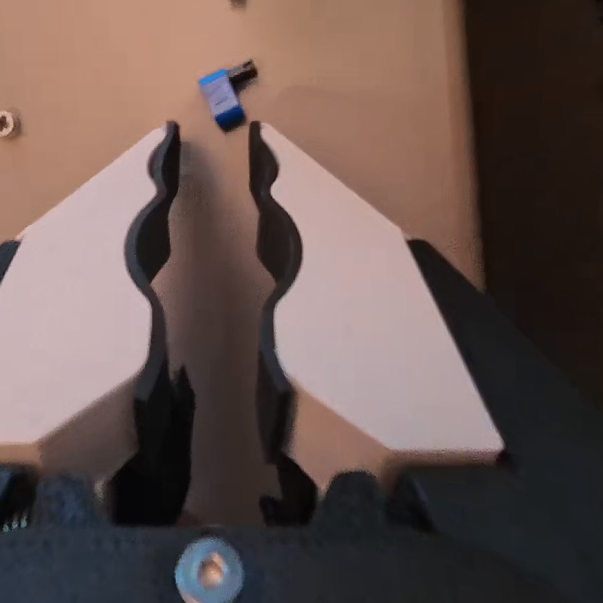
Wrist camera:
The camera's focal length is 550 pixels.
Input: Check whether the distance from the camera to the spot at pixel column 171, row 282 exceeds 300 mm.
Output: no
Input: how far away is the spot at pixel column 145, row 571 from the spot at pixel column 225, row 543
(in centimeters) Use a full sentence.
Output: The spot at pixel column 225, row 543 and the spot at pixel column 145, row 571 sit about 0.8 cm from each other.
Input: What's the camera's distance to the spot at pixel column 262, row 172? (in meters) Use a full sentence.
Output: From where the picture was taken, the spot at pixel column 262, row 172 is about 0.117 m away.
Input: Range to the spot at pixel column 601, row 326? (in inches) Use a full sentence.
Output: The depth of the spot at pixel column 601, row 326 is 5.4 in.
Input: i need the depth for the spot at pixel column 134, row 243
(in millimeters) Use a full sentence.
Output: The depth of the spot at pixel column 134, row 243 is 92 mm.
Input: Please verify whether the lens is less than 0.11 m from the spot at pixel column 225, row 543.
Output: yes
